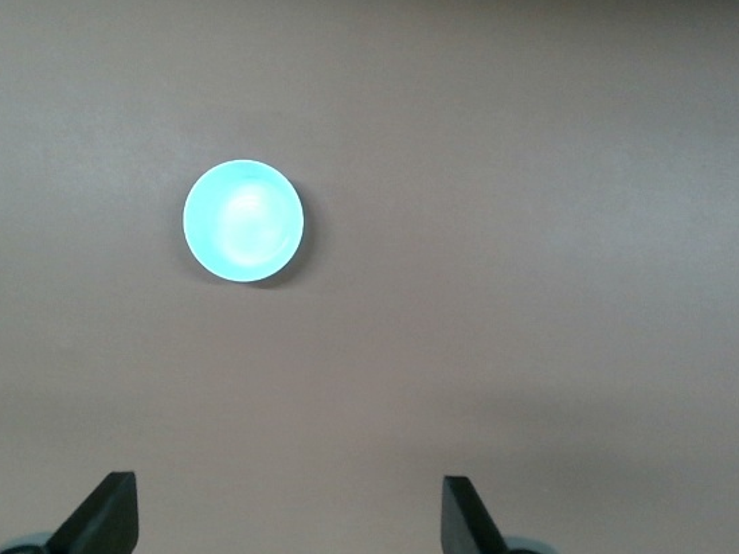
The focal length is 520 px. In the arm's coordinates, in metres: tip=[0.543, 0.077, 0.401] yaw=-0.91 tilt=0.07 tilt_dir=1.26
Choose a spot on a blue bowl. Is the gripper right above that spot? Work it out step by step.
Blue bowl: at (242, 218)
Spot straight below the gripper: (329, 330)
Error right in the picture ≈ -0.092 m
Error up in the picture ≈ 0.122 m
Picture right, in the arm's axes = (cos(yaw), sin(yaw)) = (cos(-0.91), sin(-0.91)) = (0.614, -0.790)
Picture up, in the arm's axes = (-sin(yaw), cos(yaw)) = (0.790, 0.614)
Move = error right × picture right + error up × picture up = -0.092 × (0.614, -0.790) + 0.122 × (0.790, 0.614) = (0.040, 0.148) m
Goal = tip + move = (0.543, 0.077) + (0.040, 0.148) = (0.583, 0.225) m
Distance to move = √(0.040² + 0.148²) = 0.153 m
Lined up (within 0.02 m)? 0.153 ≥ 0.02, so no
